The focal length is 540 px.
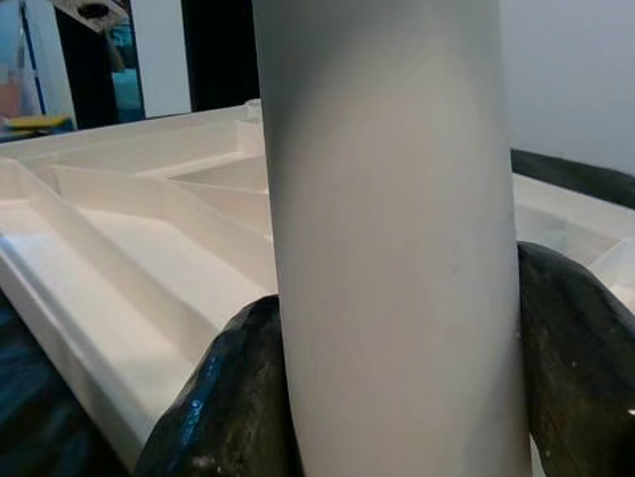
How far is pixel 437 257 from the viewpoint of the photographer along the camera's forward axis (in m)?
0.07

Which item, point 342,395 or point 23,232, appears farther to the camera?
point 23,232

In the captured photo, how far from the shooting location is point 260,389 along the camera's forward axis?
6.7 centimetres

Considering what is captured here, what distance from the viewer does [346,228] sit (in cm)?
6.8

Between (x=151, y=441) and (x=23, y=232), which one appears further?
(x=23, y=232)

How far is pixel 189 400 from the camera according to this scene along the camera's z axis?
0.07 m

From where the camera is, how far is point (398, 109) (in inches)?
2.57

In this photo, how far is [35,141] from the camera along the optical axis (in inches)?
18.19

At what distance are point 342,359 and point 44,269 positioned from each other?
0.936ft

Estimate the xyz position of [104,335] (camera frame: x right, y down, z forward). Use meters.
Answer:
(-0.098, 0.045, 0.255)

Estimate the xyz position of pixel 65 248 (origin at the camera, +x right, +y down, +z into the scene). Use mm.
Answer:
(-153, 6, 338)

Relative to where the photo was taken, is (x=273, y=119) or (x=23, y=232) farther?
(x=23, y=232)

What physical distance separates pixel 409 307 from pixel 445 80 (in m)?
0.03

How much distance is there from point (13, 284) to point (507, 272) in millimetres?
283

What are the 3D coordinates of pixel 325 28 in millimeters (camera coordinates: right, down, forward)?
(1, -26, 66)

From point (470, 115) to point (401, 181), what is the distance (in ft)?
0.04

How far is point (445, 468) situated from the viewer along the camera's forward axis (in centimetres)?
6.8

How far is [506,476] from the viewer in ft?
0.23

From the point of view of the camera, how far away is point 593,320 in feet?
0.21

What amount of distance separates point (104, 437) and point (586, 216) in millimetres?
304

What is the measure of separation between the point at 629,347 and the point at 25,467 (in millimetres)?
212
